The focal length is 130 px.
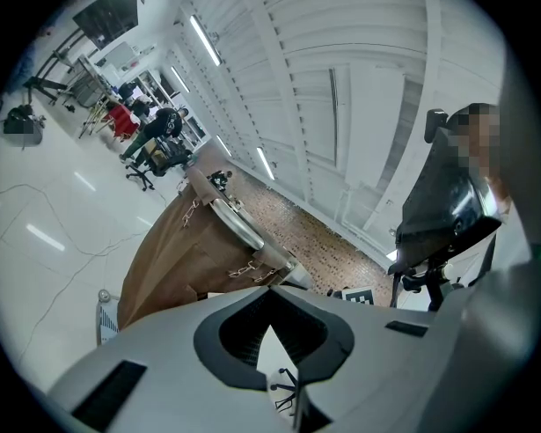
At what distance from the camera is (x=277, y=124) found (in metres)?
2.347

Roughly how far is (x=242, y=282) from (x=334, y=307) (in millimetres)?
255

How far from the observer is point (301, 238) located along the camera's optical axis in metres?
3.352

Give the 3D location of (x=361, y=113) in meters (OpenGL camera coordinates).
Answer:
(0.985, 1.130, -1.055)

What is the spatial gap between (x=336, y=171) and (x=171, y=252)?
2495mm

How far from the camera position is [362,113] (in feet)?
3.433

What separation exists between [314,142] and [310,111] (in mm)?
531

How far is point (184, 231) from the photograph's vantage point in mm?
255

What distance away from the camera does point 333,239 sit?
317.6cm

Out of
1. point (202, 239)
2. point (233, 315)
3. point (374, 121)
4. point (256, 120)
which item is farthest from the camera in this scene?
point (256, 120)

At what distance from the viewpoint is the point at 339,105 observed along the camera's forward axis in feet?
4.091

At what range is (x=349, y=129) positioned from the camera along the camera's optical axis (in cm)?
140.1

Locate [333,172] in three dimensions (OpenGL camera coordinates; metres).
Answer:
(1.149, 0.792, -2.212)

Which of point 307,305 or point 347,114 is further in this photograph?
point 347,114

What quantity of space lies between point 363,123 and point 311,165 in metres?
1.413

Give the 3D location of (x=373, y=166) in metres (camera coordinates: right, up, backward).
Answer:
(1.356, 0.656, -1.431)

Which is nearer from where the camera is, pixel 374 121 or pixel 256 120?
pixel 374 121

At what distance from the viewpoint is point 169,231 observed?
29.2 cm

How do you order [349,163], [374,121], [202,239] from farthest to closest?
1. [349,163]
2. [374,121]
3. [202,239]

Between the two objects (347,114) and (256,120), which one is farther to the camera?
(256,120)

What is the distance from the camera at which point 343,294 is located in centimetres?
18.6

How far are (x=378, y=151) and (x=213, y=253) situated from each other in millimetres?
1905
